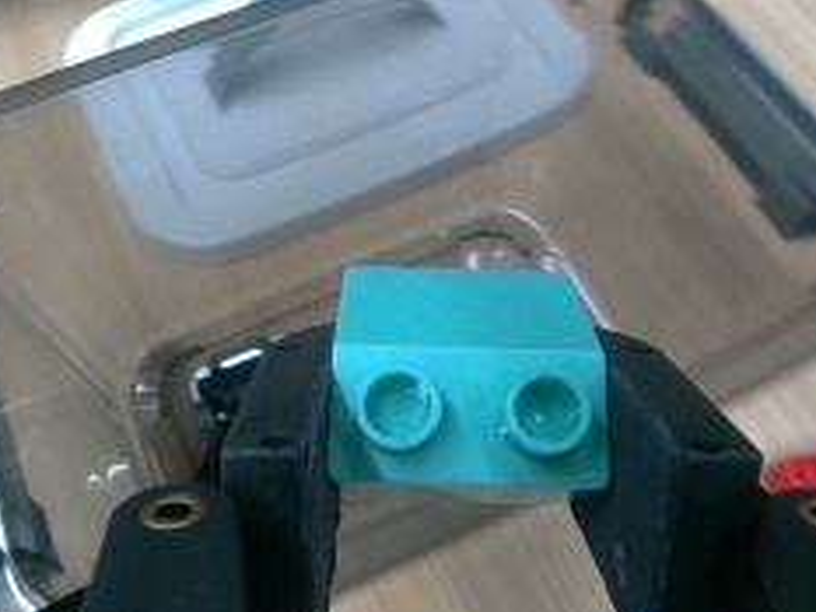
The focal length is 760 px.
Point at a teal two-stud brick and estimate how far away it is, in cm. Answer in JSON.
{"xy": [467, 354], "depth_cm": 9.8}
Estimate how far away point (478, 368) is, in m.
0.098
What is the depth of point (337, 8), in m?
0.235
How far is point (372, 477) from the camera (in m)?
0.099
